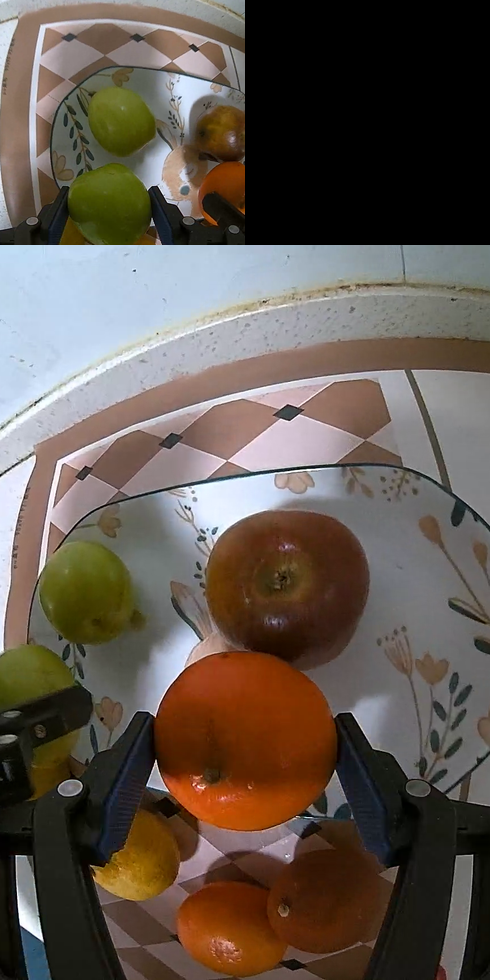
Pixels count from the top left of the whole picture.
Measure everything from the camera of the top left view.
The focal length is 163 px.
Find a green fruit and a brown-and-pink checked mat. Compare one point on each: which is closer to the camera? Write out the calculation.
Green fruit: at (121, 121), depth ≈ 11.2 cm
Brown-and-pink checked mat: at (81, 53), depth ≈ 16.3 cm
Compare the depths: 11.2 < 16.3
Closer: green fruit
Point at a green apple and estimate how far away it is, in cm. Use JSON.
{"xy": [109, 205], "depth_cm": 8.7}
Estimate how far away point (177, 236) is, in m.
0.066
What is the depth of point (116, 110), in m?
0.112
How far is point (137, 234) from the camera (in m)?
0.092
